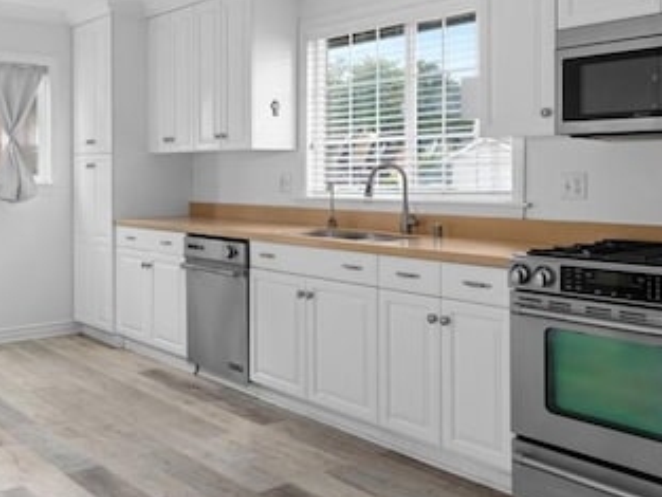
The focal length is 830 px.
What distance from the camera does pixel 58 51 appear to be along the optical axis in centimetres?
585

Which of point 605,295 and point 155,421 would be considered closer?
point 605,295

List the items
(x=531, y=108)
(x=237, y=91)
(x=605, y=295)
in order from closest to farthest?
(x=605, y=295), (x=531, y=108), (x=237, y=91)

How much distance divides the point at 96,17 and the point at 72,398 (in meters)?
2.74

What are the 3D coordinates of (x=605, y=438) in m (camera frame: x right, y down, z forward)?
(0.90, 0.63, 2.96)

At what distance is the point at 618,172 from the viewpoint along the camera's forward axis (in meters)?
3.64

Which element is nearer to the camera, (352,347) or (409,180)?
(352,347)

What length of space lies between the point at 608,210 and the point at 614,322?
0.92 metres

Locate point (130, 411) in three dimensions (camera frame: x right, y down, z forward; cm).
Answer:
(-103, 83, 421)

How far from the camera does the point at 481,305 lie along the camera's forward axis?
11.0 feet

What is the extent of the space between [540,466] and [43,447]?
2.08 meters

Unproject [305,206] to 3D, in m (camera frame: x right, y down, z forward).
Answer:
(-0.16, -0.26, 5.12)

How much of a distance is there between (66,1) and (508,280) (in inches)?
150

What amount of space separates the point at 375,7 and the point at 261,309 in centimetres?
180

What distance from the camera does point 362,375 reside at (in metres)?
3.83

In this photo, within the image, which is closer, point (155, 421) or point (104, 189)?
point (155, 421)

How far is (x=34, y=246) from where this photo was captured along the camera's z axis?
229 inches

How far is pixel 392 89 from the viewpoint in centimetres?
461

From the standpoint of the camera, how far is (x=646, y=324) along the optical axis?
2824 millimetres

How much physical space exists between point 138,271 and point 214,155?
1.02 meters

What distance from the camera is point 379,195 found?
4.69 m

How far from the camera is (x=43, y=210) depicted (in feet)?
19.2

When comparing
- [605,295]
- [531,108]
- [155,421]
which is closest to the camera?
[605,295]
